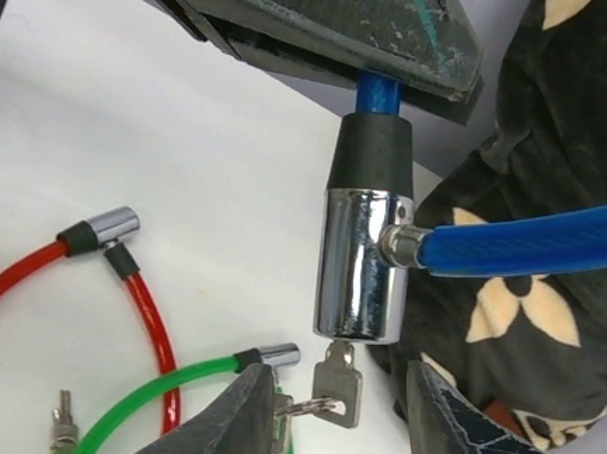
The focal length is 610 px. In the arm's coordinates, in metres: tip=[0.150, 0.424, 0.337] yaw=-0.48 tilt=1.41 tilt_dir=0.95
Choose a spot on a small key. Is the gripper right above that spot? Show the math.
Small key: at (335, 374)
Going straight down, the gripper lands at: (341, 374)
Gap right in the picture ≈ 0.007 m
Gap up in the picture ≈ 0.005 m
Picture right, in the arm's axes = (cos(yaw), sin(yaw)) = (cos(-0.48), sin(-0.48)) = (0.887, -0.462)
Picture up, in the arm's axes = (-sin(yaw), cos(yaw)) = (0.462, 0.887)
Move = gap right × picture right + gap up × picture up = 0.007 × (0.887, -0.462) + 0.005 × (0.462, 0.887) = (0.009, 0.001) m
Target = tip + move = (0.150, 0.424) + (0.009, 0.001) = (0.159, 0.425) m
Distance to move = √(0.009² + 0.001²) = 0.009 m
Lined up (within 0.02 m)? 0.009 < 0.02, so yes
